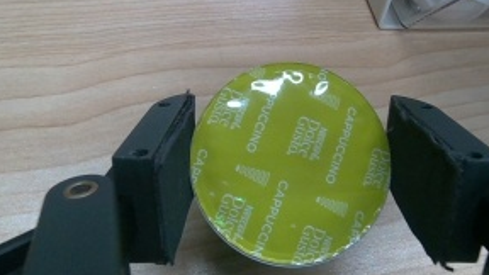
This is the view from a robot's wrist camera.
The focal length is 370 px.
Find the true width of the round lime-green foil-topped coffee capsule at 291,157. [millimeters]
about 48 millimeters

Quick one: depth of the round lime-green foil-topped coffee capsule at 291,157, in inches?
about 3.4 inches

